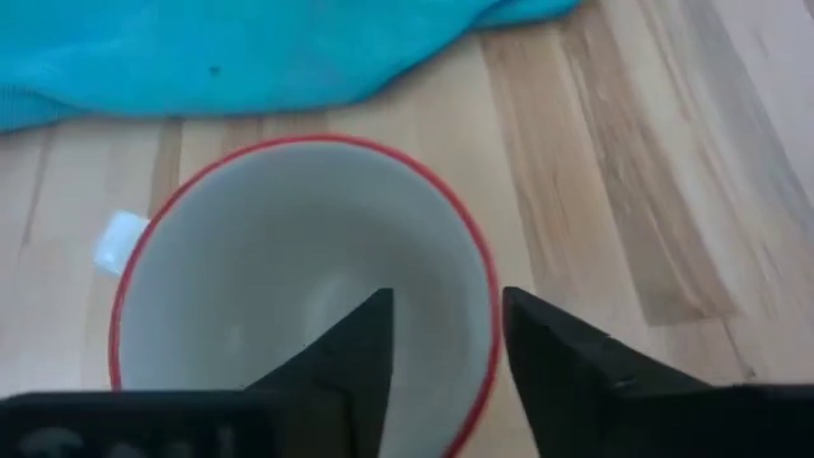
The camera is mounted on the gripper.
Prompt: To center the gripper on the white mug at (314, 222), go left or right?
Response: Left

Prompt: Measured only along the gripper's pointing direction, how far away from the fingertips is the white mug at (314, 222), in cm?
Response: 2.0 cm

